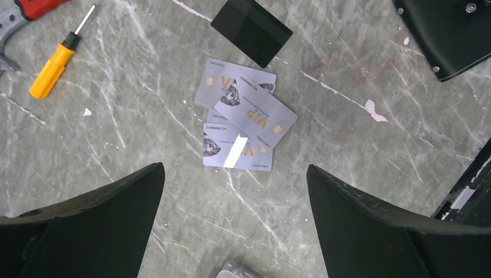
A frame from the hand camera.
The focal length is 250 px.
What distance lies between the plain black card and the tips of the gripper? 21.2 cm.
